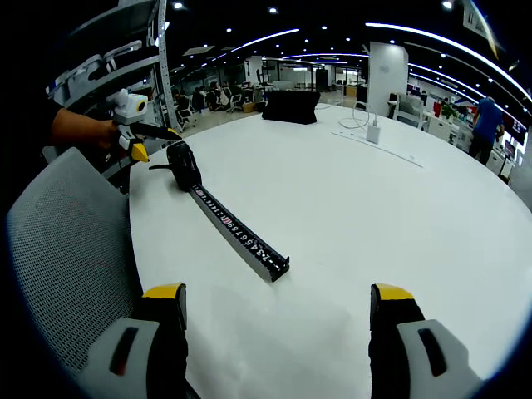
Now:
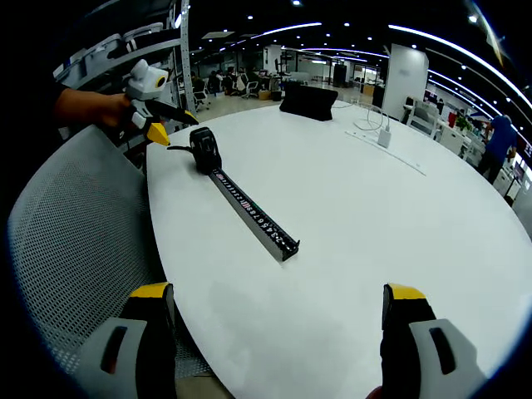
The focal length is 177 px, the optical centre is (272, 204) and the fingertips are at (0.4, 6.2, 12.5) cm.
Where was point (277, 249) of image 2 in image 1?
[264, 268]
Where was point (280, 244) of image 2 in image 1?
[267, 263]
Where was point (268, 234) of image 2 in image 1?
[253, 253]
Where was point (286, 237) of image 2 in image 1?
[273, 254]
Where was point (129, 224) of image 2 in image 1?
[112, 249]
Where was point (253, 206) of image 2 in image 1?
[235, 222]
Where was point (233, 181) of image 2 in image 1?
[213, 196]
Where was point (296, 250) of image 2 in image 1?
[286, 268]
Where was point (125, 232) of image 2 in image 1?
[108, 257]
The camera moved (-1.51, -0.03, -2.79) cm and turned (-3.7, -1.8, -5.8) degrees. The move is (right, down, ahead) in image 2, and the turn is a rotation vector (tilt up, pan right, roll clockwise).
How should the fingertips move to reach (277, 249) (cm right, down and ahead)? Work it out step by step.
Same point in image 1: (264, 268)
Lens distortion: too large to triangulate
Depth by eye ~ 20.2 cm
Right of the camera = (x - centre x) * depth / focal length = (277 - 272) * 20.2 / 177 = 0.6 cm
Down from the camera = (y - centre y) * depth / focal length = (249 - 204) * 20.2 / 177 = 5.1 cm
From the fingertips = (right, down, depth) - fingertips = (0.6, 5.1, 20.2) - (0.4, 6.2, 12.5) = (0.2, -1.1, 7.7) cm
Would closing now pinch that exact spot? no
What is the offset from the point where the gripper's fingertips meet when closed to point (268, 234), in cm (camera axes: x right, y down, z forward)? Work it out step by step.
Same point in image 1: (253, 253)
Lens distortion: too large to triangulate
Depth by eye ~ 21.5 cm
Right of the camera ~ -0.4 cm
Down from the camera ~ 3.8 cm
From the fingertips = (right, down, depth) - fingertips = (-0.4, 3.8, 21.5) - (0.4, 6.2, 12.5) = (-0.8, -2.4, 9.0) cm
Would closing now pinch that exact spot? no
